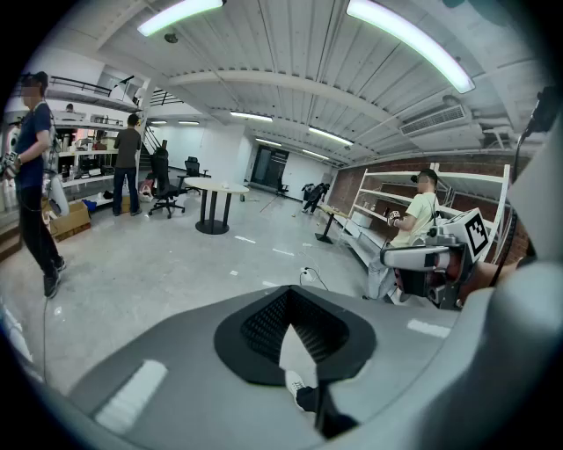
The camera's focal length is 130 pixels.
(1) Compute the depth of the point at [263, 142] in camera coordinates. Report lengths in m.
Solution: approximately 5.348 m
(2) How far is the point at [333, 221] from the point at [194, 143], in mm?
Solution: approximately 7136 mm
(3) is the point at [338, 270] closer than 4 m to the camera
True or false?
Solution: true
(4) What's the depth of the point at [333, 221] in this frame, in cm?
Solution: approximately 541.8 cm
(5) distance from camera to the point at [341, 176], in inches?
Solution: approximately 249.4 in
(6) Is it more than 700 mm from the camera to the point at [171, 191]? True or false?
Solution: true
